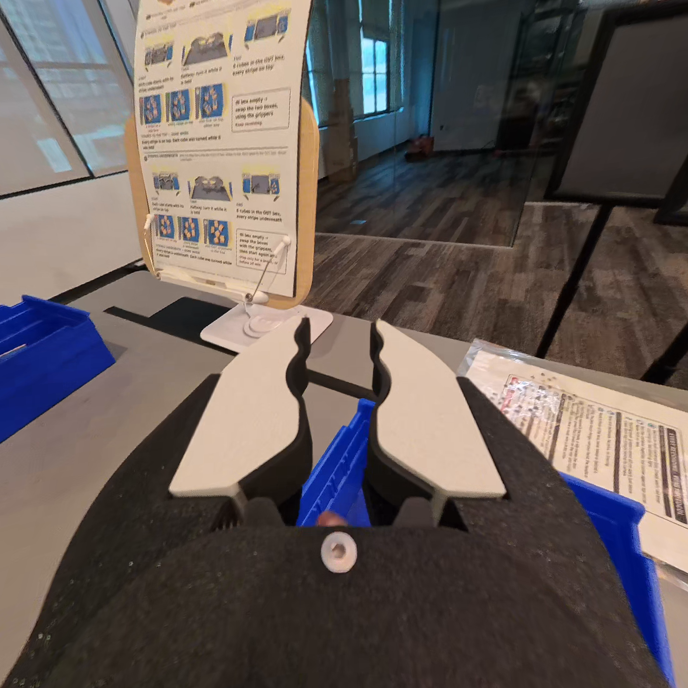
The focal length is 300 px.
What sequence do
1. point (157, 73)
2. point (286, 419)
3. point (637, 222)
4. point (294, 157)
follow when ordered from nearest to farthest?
1. point (286, 419)
2. point (294, 157)
3. point (157, 73)
4. point (637, 222)

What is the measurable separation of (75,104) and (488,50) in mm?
5648

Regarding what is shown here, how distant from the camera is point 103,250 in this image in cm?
263.8

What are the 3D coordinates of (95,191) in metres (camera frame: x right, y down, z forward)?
(-2.107, -1.293, 2.501)

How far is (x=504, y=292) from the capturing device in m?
1.924

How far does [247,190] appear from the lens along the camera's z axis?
0.360 metres

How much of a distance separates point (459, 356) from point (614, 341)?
60.24 inches

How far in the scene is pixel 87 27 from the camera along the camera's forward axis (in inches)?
90.20

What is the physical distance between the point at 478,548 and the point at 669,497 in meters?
0.396

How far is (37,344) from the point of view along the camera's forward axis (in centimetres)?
41.7

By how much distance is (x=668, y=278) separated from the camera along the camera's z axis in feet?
6.124

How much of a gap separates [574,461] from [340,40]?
6.756m

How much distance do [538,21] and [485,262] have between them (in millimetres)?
4686

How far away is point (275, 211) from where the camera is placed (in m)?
0.352

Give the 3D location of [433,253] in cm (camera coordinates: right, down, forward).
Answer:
(74.2, -76.0, 249.9)

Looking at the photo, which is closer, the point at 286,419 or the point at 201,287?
the point at 286,419

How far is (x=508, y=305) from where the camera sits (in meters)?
1.810

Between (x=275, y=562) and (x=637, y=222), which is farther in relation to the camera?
(x=637, y=222)

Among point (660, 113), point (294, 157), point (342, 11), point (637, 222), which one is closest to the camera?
point (294, 157)

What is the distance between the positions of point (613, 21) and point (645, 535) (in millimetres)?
803

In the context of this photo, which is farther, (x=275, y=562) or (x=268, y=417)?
(x=268, y=417)

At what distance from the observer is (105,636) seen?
0.039 m

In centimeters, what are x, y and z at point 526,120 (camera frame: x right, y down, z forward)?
(289.1, -353.7, 476.6)
